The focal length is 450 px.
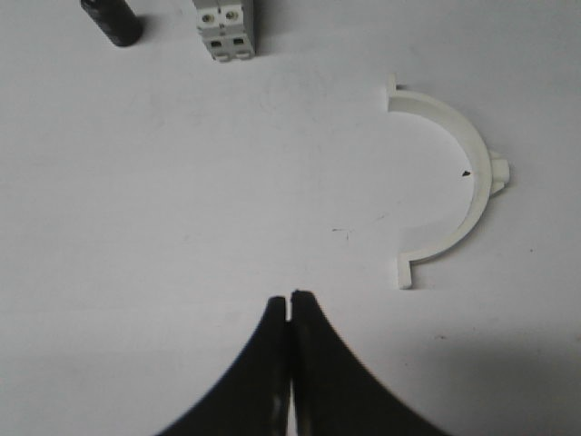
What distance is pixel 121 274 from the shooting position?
0.324 metres

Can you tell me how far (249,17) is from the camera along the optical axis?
0.347 metres

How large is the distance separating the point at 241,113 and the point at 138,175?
0.093 meters

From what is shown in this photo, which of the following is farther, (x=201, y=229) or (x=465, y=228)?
(x=201, y=229)

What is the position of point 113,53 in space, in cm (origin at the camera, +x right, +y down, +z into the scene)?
(-14.8, -13.1, 38.3)

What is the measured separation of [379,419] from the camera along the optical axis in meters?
0.063

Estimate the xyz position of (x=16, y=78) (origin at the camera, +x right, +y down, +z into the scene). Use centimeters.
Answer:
(-23.4, -11.1, 39.0)

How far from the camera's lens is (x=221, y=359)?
11.70 inches

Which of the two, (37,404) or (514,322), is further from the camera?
(37,404)

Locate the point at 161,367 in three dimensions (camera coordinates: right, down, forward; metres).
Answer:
(-0.085, 0.107, 0.301)

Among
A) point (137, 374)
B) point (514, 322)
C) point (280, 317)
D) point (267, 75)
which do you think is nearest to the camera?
point (280, 317)

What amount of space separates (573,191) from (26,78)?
0.434m

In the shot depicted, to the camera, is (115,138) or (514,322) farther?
(115,138)

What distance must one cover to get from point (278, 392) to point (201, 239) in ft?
0.852

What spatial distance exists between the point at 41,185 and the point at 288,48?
22.4 cm

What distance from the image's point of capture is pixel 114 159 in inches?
13.89

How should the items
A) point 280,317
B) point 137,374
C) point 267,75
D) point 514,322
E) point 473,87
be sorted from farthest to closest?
point 267,75
point 473,87
point 137,374
point 514,322
point 280,317

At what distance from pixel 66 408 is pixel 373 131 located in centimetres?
28.6

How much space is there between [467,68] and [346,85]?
0.089m

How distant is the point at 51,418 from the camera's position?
30.2 cm

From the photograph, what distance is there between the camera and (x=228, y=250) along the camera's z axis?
31.8 cm

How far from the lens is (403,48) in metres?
0.345

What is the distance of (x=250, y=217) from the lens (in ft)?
1.060
